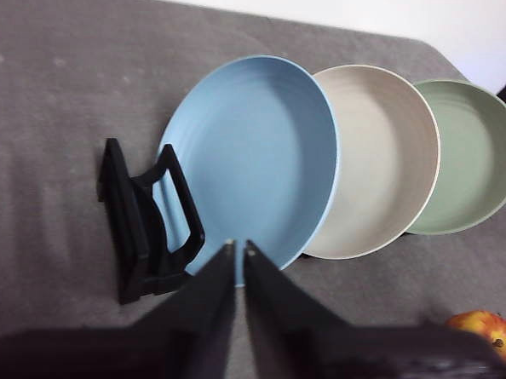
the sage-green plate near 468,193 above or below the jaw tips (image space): above
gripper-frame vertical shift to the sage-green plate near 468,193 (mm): 109 down
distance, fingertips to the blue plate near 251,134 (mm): 240
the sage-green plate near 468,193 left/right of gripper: right
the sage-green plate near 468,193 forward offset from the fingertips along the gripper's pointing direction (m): 0.305
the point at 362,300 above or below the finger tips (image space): below
